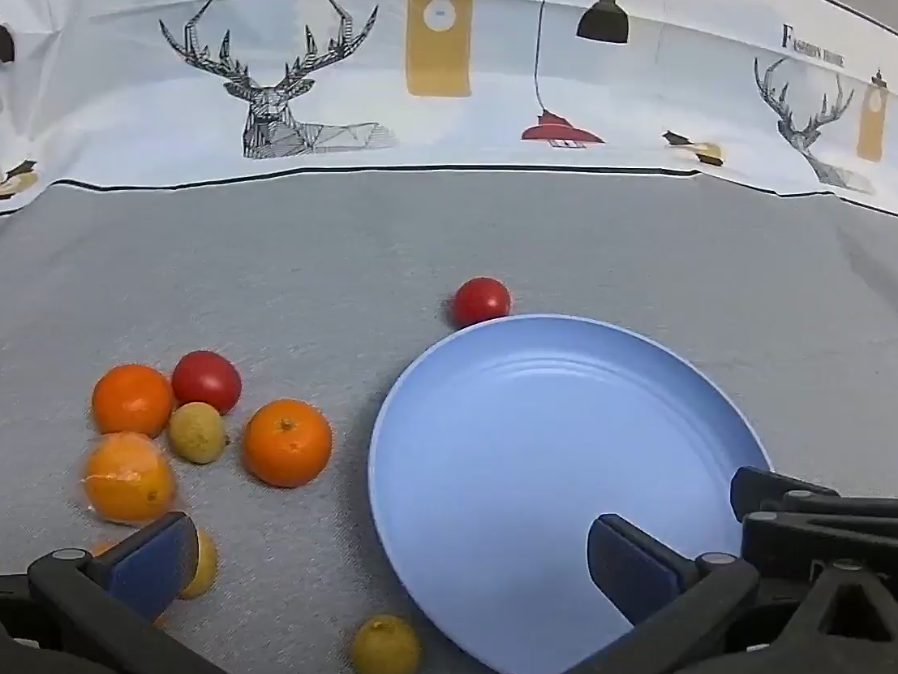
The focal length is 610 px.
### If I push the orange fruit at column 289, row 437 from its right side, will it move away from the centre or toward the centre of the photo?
away from the centre

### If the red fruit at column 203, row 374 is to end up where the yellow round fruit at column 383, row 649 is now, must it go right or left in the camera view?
right

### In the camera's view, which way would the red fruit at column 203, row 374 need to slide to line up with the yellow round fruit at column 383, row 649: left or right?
right

